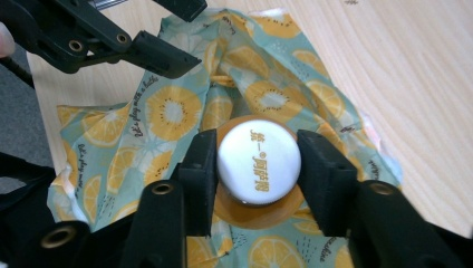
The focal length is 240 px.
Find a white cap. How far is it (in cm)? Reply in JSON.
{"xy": [258, 154], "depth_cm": 9.0}
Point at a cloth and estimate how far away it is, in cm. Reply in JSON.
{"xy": [260, 75], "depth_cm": 20.4}
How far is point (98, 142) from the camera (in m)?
0.189
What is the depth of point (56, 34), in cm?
10.4
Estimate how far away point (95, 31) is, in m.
0.115
